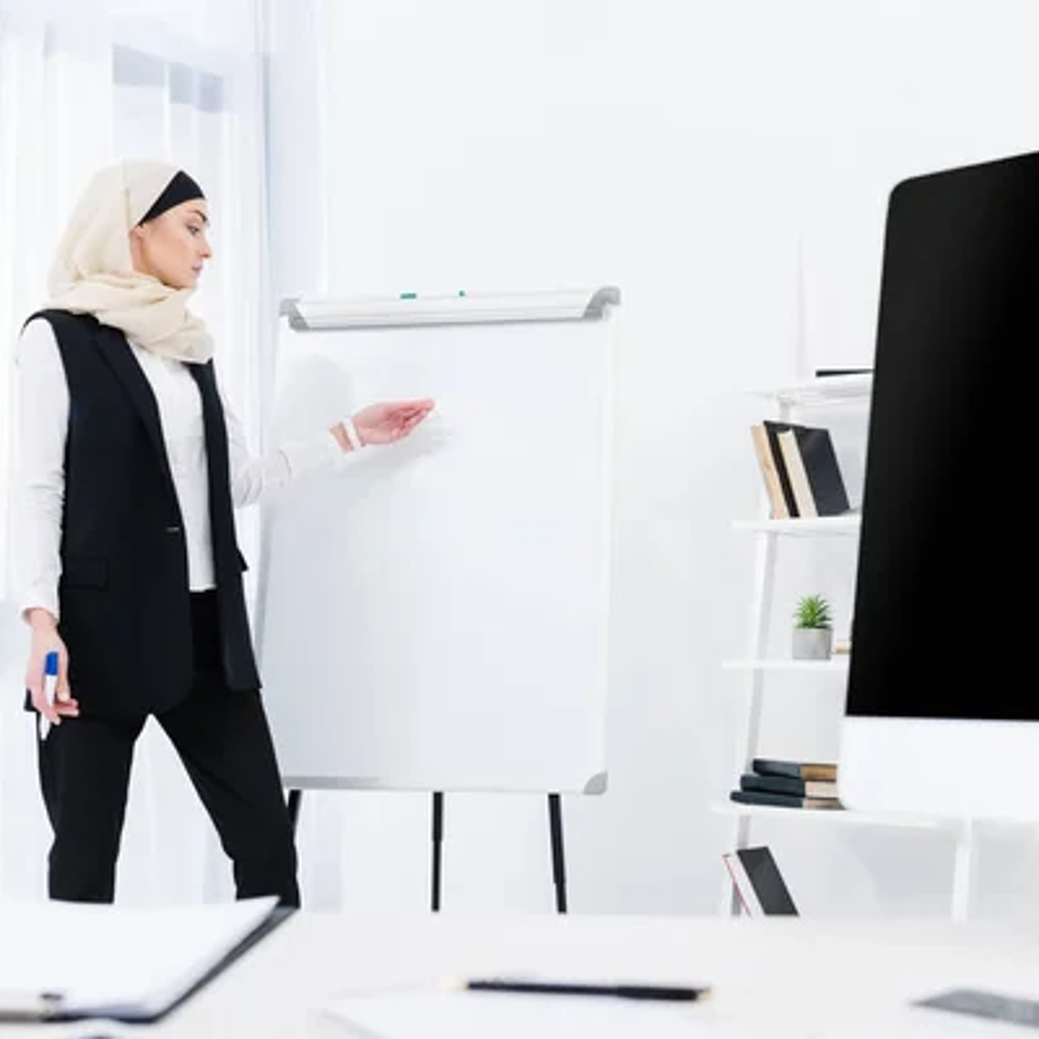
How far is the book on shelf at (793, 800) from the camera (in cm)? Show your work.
Edges: (729, 796), (842, 805)
Actual span ≈ 21.0 cm
Span in the image = √((842 - 729)² + (805 - 796)²) = 113 px
Focal length ≈ 1630 px
Distance = focal length × actual span / span in the image = 1630 × 21.0 / 113 = 302.9 cm
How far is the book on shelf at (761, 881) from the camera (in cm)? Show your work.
Edges: (743, 847), (774, 917)
Actual span ≈ 14.2 cm
Span in the image = √((774 - 743)² + (917 - 847)²) = 77 px
Distance = focal length × actual span / span in the image = 1630 × 14.2 / 77 = 300.6 cm
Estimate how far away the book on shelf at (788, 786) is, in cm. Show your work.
Edges: (739, 780), (836, 791)
Actual span ≈ 18.1 cm
Span in the image = √((836 - 739)² + (791 - 780)²) = 98 px
Distance = focal length × actual span / span in the image = 1630 × 18.1 / 98 = 301.1 cm
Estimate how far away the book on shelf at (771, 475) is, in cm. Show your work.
Edges: (763, 420), (779, 519)
Actual span ≈ 18.9 cm
Span in the image = √((779 - 763)² + (519 - 420)²) = 100 px
Distance = focal length × actual span / span in the image = 1630 × 18.9 / 100 = 308.1 cm
